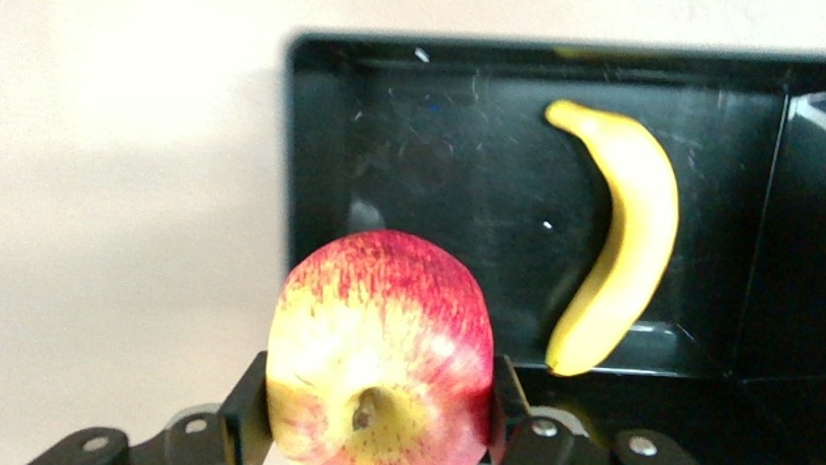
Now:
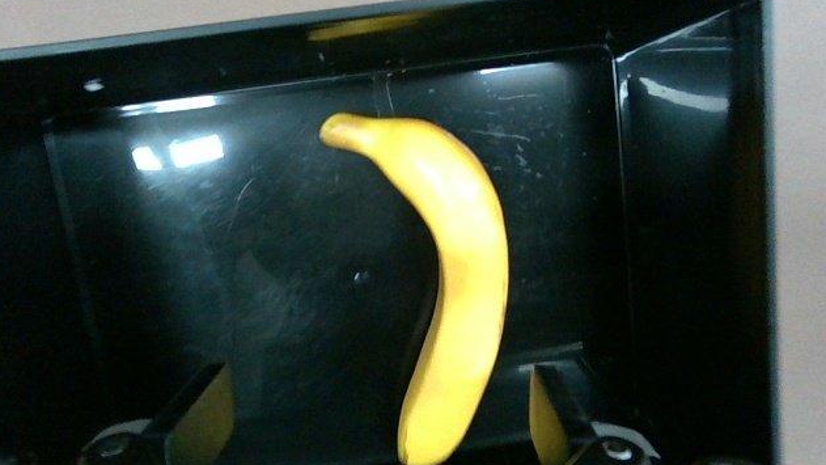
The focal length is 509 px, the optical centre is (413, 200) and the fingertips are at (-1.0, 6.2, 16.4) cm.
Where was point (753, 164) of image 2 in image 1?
out of view
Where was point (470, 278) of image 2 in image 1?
[643, 243]
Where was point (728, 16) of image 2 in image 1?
out of view
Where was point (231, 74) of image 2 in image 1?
[492, 63]
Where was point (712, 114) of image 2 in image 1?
out of view
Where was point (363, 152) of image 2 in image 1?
[575, 133]
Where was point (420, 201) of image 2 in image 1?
[618, 179]
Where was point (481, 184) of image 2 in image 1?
[666, 175]
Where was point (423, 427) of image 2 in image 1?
[577, 345]
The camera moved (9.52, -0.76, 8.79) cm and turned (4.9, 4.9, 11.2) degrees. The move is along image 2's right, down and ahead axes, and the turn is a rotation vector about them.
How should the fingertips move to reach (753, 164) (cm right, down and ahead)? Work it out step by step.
Match in image 1: out of view, so can't triangulate
Depth ≈ 19.1 cm
Right of the camera = (x - centre x) * depth / focal length = (753 - 413) * 19.1 / 509 = 12.8 cm
Down from the camera = (y - centre y) * depth / focal length = (164 - 200) * 19.1 / 509 = -1.4 cm
Offset = (right, down, depth) - fingertips = (12.8, -1.4, 19.1) - (-1.0, 6.2, 16.4) = (13.8, -7.6, 2.7) cm
If I closed now, would that point be between the fingertips? no
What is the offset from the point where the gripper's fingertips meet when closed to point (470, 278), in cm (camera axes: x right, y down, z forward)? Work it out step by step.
Match in image 1: (643, 243)
Lens distortion: small
Without the rotation = (643, 243) rotated by (-4.9, -4.9, -11.2) degrees = (602, 244)
Parallax in x = 602 - 470 = 132 px
Pixels from centre = 602 - 413 = 189 px
Depth = (focal length * move right - pixels from centre * move ahead) / parallax = (509 * 9.52 - 189 * 8.79) / 132 = (4845.68 - 1661.31) / 132 = 3184.37 / 132 = 24.1 cm
Right of the camera = (x - centre x) * depth / focal length = (470 - 413) * 24.1 / 509 = 2.7 cm
Down from the camera = (y - centre y) * depth / focal length = (278 - 200) * 24.1 / 509 = 3.7 cm
Offset = (right, down, depth) - fingertips = (2.7, 3.7, 24.1) - (-1.0, 6.2, 16.4) = (3.7, -2.5, 7.7) cm
If I closed now, would that point be between the fingertips? no
